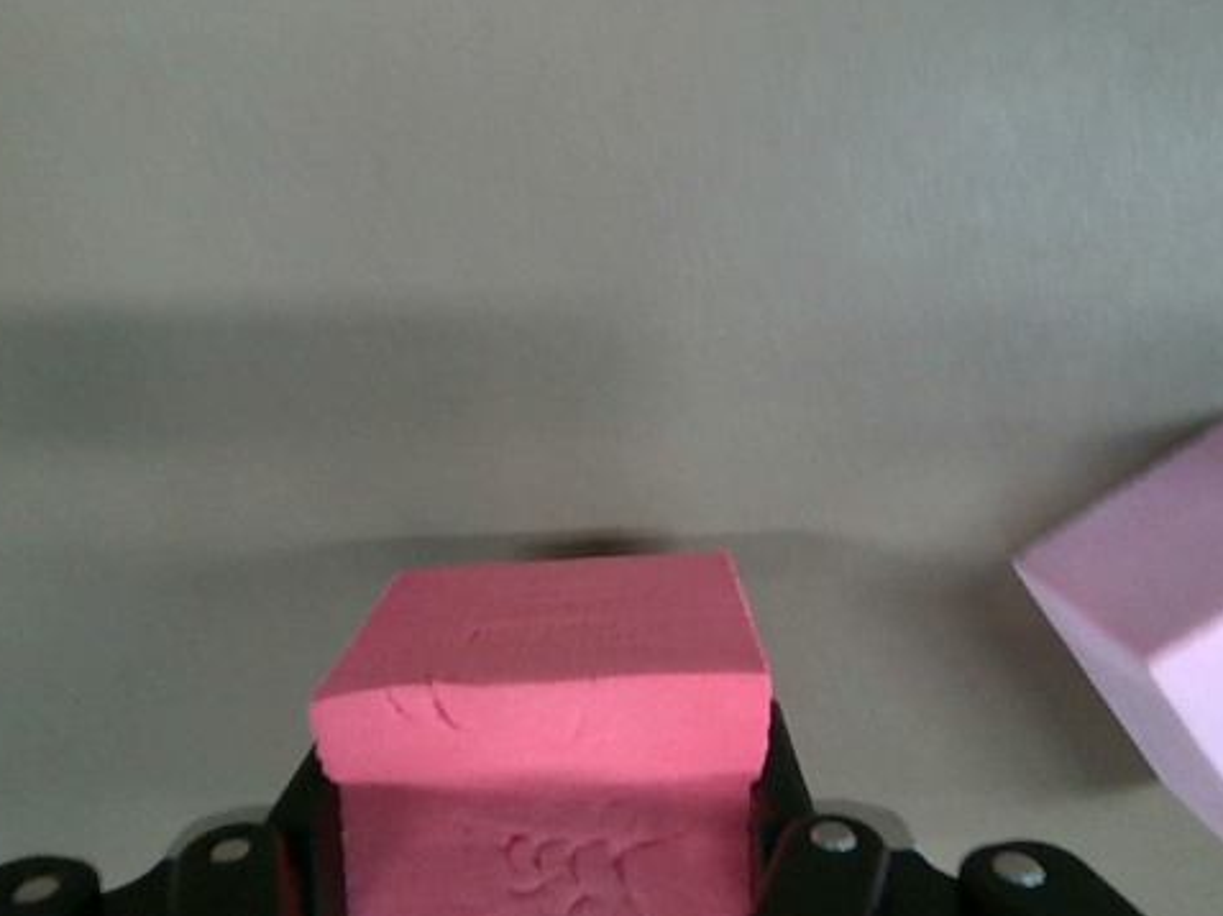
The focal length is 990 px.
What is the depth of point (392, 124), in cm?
20.8
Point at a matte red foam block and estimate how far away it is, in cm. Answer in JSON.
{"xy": [546, 733], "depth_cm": 12.8}
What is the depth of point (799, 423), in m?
0.211
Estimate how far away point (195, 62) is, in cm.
20.8
